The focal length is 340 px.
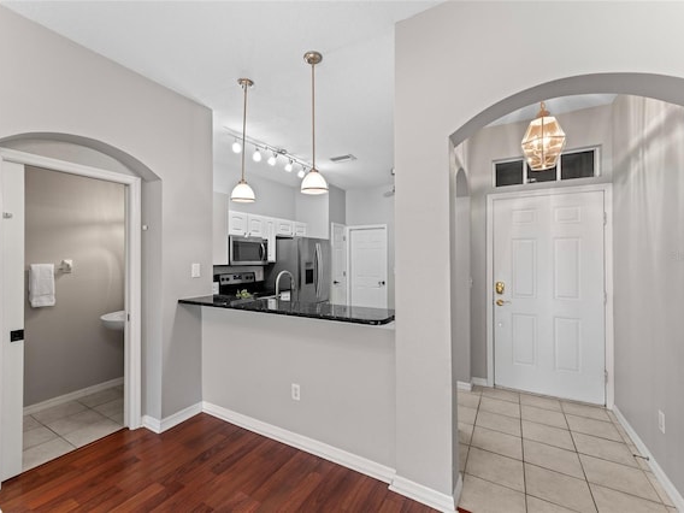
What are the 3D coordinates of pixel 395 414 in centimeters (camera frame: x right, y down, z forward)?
(33, 98, 210)

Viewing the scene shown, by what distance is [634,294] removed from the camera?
2.64 m

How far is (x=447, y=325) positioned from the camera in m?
1.87

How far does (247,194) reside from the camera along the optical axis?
276 cm

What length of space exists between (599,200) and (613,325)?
1.17 meters

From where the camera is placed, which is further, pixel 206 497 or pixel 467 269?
pixel 467 269

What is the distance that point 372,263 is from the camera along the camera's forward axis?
6.28m

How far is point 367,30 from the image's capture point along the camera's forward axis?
2075 mm

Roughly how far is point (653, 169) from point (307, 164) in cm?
361

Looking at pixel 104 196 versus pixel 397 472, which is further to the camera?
pixel 104 196

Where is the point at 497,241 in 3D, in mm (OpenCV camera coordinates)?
(1672, -161, 3701)

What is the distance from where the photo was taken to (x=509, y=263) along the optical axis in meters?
3.66

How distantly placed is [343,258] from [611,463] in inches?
183

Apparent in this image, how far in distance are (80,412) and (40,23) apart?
9.96ft

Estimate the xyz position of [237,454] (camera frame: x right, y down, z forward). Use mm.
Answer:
(-739, 1398, 2348)

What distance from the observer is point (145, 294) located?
2.71 m

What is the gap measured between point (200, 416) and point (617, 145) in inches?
171

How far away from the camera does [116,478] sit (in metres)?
2.06

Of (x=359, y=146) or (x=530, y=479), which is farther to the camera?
(x=359, y=146)

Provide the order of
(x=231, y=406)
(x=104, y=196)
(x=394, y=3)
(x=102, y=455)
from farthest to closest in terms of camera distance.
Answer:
(x=104, y=196) → (x=231, y=406) → (x=102, y=455) → (x=394, y=3)

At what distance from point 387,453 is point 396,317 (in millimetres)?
880

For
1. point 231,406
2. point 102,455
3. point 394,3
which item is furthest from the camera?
point 231,406

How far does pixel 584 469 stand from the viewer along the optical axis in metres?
2.29
